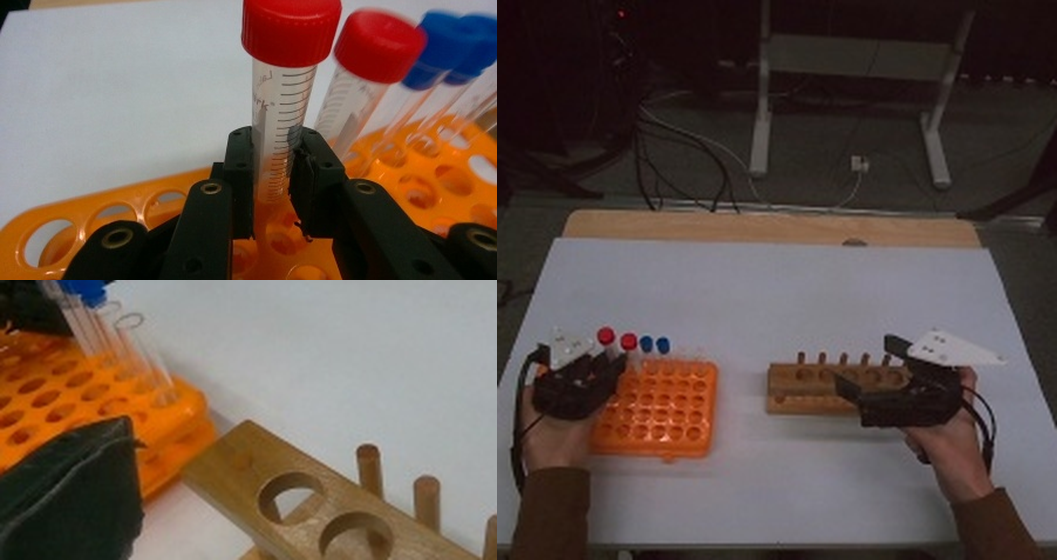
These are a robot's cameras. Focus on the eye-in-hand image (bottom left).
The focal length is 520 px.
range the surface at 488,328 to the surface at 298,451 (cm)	23.9
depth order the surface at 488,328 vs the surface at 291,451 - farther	surface at 488,328
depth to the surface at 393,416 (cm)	31.4
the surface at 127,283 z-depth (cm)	56.1
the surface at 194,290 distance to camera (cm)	51.2
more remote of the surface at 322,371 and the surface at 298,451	surface at 322,371
